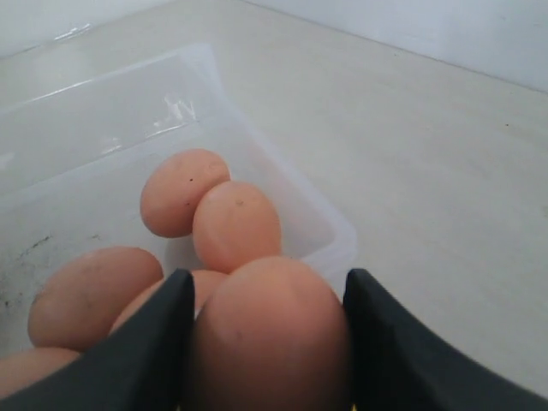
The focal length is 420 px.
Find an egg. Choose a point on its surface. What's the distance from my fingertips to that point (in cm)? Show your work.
Where the fingertips would meet: at (270, 299), depth ≈ 12.0 cm
Egg: at (175, 187), depth ≈ 22.1 cm
Ahead = object depth - fingertip depth = 22.1 - 12.0 = 10.1 cm
Right of the fingertips ≈ -5.0 cm
Down from the fingertips ≈ -3.2 cm
Distance = √(ahead² + right² + down²) = √(10.1² + (-5.0)² + (-3.2)²) = 11.7 cm
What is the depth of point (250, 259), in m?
0.183
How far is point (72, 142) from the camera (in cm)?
31.9
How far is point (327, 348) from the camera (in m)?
0.089
